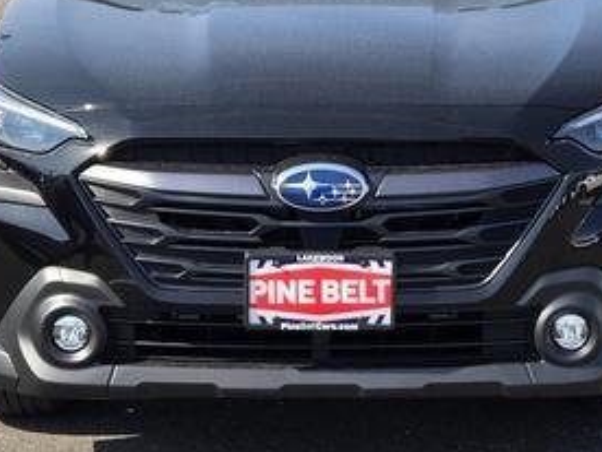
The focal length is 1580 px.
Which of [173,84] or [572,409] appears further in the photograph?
[572,409]

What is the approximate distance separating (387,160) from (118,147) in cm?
59

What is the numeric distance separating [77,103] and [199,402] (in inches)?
44.1

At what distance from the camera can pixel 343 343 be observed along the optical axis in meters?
3.54

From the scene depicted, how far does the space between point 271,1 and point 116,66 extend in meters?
0.66

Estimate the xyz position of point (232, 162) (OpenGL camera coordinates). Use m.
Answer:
(-0.15, 0.14, -3.47)

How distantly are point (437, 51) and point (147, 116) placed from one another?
2.46 feet

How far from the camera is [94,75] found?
3679 mm

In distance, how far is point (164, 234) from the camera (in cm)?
349

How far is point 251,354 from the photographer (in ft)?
11.7

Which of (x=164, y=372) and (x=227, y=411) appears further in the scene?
(x=227, y=411)

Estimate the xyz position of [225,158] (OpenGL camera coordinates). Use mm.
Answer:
(-165, 149, -3470)

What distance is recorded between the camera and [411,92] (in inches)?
140

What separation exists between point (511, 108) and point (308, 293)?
2.02ft

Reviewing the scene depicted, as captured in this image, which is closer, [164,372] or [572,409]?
[164,372]

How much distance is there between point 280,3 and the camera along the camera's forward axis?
13.8 feet

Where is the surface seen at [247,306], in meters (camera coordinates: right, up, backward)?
(-0.12, -0.18, -3.48)

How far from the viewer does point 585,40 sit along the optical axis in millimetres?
3918

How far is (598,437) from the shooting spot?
4.11 metres

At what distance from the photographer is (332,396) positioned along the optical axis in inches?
139

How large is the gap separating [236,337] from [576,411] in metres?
1.15
